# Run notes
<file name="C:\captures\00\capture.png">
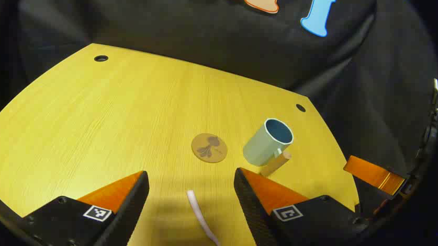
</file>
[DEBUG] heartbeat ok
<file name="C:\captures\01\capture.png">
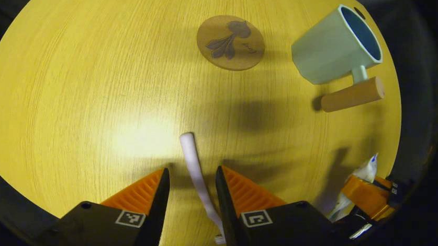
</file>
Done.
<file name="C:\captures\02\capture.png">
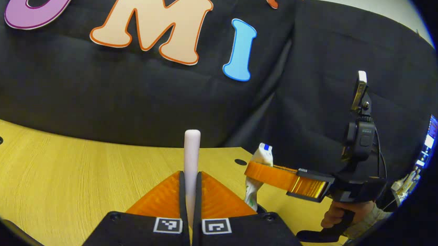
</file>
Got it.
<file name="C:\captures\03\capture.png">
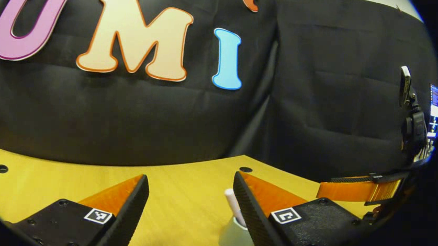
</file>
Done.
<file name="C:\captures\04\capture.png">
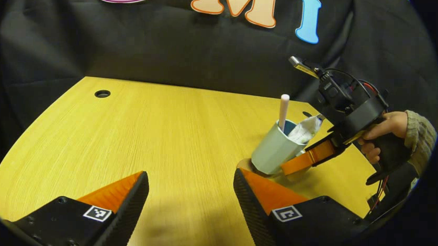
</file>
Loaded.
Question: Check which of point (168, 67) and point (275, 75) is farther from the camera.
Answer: point (275, 75)

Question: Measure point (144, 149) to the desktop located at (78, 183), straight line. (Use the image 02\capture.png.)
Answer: 293 millimeters

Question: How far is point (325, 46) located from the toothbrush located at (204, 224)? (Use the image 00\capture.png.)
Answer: 861 millimeters

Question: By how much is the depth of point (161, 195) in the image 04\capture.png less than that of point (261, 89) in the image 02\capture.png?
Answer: 605 millimeters

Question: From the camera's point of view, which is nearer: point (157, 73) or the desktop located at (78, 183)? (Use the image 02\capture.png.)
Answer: the desktop located at (78, 183)

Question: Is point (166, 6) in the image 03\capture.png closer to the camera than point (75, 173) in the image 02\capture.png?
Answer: no

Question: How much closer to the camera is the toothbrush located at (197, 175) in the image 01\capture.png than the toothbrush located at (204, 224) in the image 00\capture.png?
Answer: 72 millimeters

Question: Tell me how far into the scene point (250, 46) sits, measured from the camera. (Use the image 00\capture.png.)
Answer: 610 millimeters

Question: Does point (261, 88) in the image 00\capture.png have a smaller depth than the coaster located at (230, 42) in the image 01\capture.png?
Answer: no

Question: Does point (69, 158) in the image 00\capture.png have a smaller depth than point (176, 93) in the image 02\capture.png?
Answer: yes

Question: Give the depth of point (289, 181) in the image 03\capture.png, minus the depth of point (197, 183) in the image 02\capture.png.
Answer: 429 millimeters

